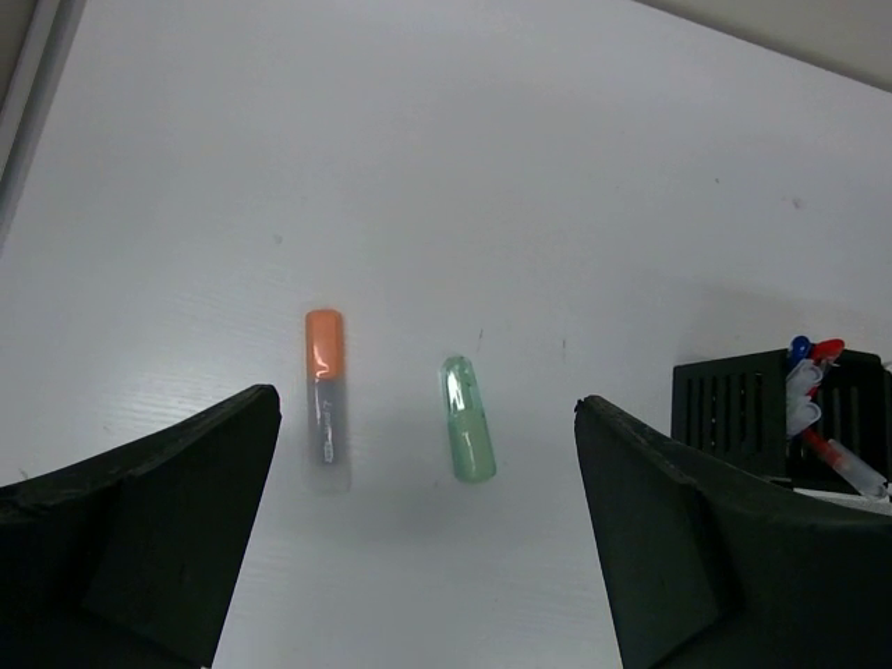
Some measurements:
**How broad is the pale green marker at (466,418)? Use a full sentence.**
The real width of the pale green marker at (466,418) is roughly 2.6 cm.

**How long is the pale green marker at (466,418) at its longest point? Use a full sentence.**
In real life, the pale green marker at (466,418) is about 8.5 cm long.

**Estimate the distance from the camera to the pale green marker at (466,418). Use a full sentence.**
Along the camera's viewing axis, the pale green marker at (466,418) is 36.7 cm out.

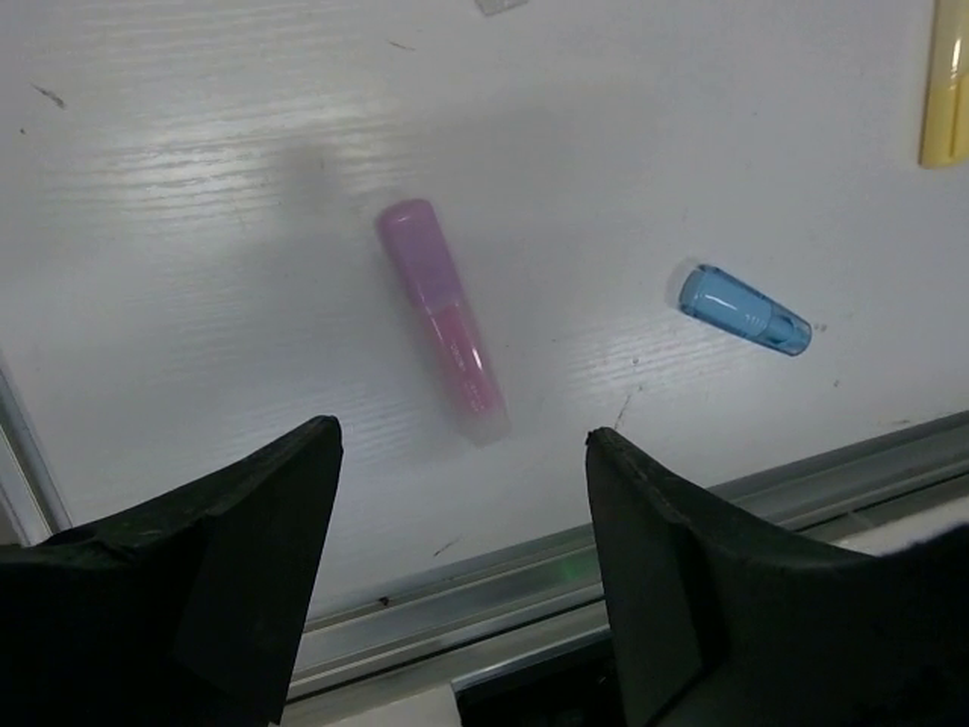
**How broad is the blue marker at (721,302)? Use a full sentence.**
The real width of the blue marker at (721,302) is roughly 2.4 cm.

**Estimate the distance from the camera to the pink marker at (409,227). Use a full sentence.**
Along the camera's viewing axis, the pink marker at (409,227) is 24.5 cm out.

